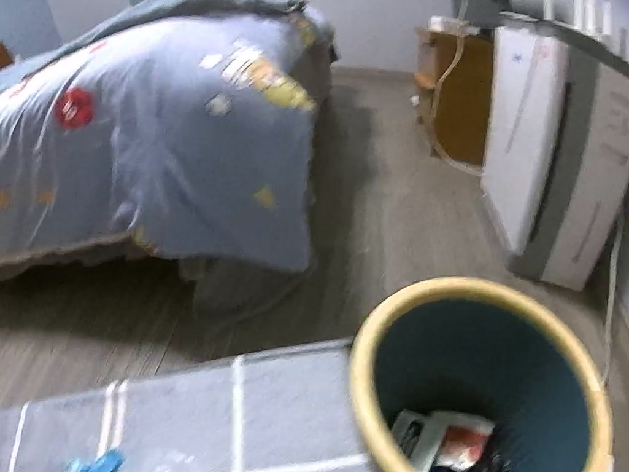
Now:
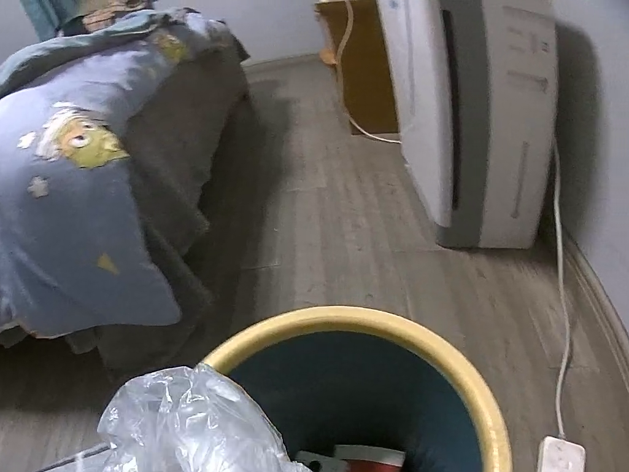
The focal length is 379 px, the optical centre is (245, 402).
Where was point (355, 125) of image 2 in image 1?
[437, 149]
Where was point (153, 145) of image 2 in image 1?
hidden
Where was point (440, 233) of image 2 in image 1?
[511, 260]
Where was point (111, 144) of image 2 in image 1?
[302, 94]
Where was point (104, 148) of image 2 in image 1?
[295, 94]
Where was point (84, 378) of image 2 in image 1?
[161, 314]
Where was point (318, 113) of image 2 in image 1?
[399, 128]
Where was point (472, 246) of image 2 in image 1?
[535, 277]
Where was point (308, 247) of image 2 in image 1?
[396, 244]
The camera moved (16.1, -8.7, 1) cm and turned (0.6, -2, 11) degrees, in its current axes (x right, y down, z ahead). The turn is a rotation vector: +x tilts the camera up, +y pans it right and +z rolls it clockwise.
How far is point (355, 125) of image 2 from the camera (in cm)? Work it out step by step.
Match in image 1: (437, 149)
Lens distortion: too large to triangulate
Depth by eye ≈ 93.4 cm
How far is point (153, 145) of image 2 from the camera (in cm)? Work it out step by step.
Match in image 1: hidden, so can't triangulate
Depth by eye ≈ 57.5 cm
